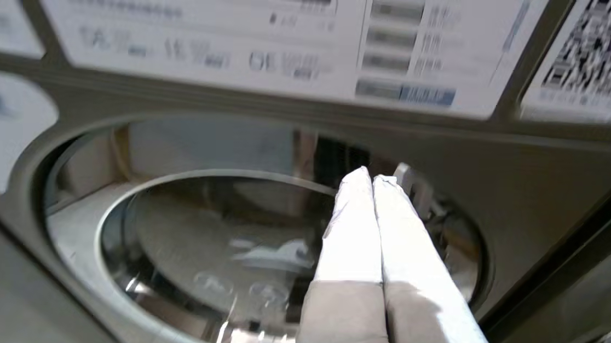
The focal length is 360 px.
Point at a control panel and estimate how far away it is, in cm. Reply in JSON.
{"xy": [262, 49], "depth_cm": 22.9}
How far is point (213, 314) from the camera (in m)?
0.592
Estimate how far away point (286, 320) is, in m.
0.590
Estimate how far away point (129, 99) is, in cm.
26.7
